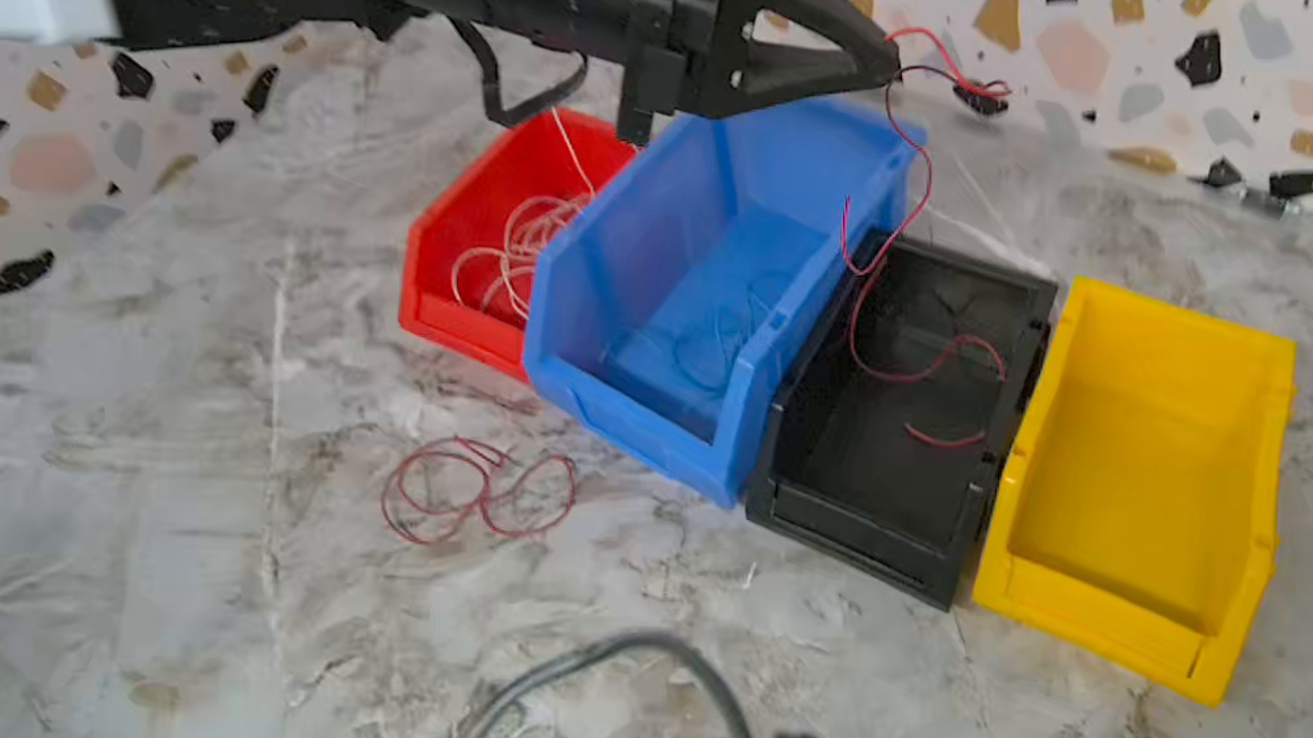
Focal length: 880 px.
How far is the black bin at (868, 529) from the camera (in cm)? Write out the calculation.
Real span ≈ 18.4 cm
Opposite edges: (849, 562), (950, 250)
Apparent span = √((950 − 849)² + (562 − 250)²) = 328 px
Distance from the camera = focal length × real span ÷ apparent span = 880 × 18.4 ÷ 328 = 49.4 cm
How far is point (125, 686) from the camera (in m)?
0.486
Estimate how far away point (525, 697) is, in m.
0.466
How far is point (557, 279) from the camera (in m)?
0.522
